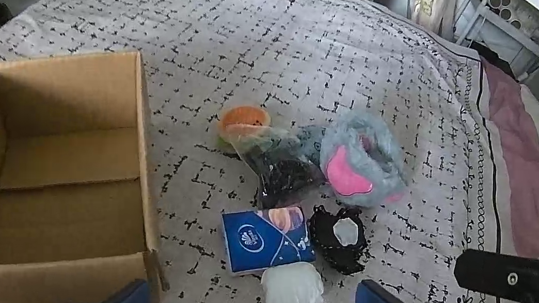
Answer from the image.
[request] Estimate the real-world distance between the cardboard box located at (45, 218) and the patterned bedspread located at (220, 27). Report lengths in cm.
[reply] 38 cm
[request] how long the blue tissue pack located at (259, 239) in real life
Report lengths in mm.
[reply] 70 mm
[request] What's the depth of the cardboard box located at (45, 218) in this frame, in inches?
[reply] 12 in
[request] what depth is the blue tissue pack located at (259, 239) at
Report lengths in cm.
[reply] 31 cm
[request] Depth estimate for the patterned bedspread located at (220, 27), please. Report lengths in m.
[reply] 0.53 m
